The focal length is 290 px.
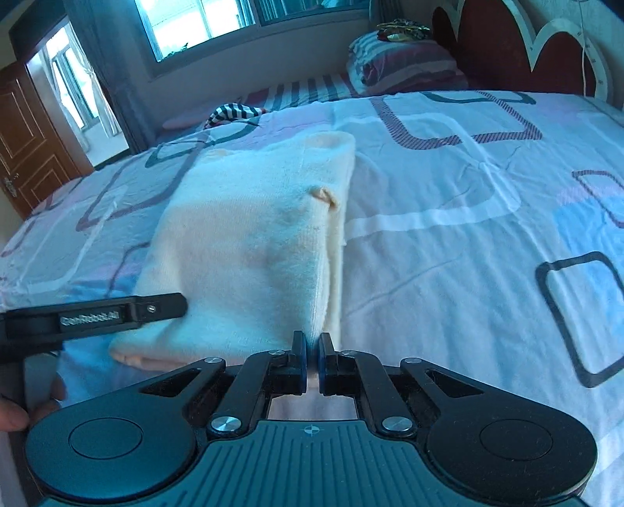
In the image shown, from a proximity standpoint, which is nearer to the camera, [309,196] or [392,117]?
[309,196]

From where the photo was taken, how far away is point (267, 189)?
9.31 inches

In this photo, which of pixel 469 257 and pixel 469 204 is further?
pixel 469 204

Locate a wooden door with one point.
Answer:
(27,148)

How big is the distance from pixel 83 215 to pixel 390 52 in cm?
132.6

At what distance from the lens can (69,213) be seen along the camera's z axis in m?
0.466

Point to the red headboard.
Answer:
(507, 51)

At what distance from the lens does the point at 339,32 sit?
140.3cm

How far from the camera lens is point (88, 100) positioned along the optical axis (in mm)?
2693

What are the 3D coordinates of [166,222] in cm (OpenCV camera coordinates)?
(-13.3, -4.3, 24.2)

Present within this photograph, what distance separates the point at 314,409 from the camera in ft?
0.507

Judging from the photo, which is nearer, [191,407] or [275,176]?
[191,407]

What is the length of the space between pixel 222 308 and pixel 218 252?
5.8 centimetres

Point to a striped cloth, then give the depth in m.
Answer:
[234, 111], 0.901 m

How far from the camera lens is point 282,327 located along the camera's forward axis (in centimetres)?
15.1

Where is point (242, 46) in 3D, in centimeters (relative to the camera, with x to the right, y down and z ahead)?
(-44.6, -146.2, 145.7)

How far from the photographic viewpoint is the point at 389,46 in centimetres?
102.4

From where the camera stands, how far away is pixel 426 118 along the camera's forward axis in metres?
0.369

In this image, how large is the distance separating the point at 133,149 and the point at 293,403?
2326 mm

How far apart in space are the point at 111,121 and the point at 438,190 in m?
4.272

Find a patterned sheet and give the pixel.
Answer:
(468, 218)
